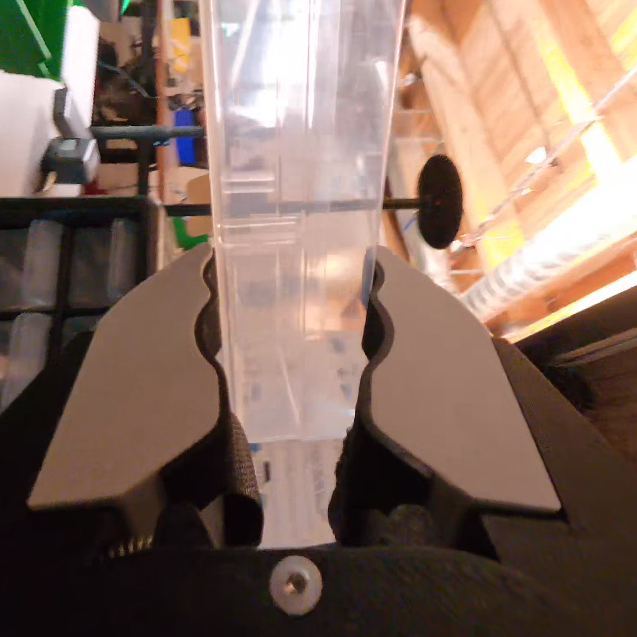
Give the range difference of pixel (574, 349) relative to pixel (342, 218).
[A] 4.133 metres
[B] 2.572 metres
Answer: [B] 2.572 metres
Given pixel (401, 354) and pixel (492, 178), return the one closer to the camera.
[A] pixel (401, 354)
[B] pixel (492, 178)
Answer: [A] pixel (401, 354)
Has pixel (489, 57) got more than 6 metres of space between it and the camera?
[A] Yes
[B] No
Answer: [B] No
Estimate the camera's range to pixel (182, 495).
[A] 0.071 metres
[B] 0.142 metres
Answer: [A] 0.071 metres
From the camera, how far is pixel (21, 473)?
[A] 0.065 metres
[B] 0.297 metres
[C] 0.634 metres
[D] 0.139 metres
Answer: [A] 0.065 metres
